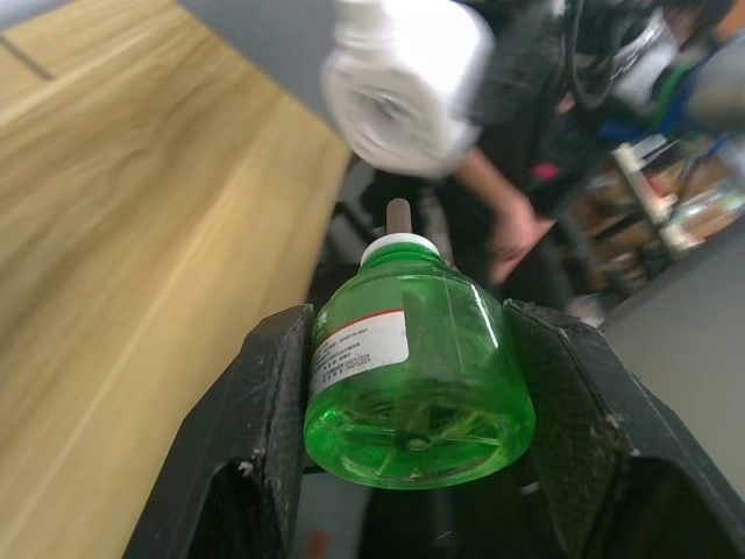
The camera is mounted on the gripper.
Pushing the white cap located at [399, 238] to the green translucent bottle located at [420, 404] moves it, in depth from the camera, closer
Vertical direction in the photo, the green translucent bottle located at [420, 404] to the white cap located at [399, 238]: up.
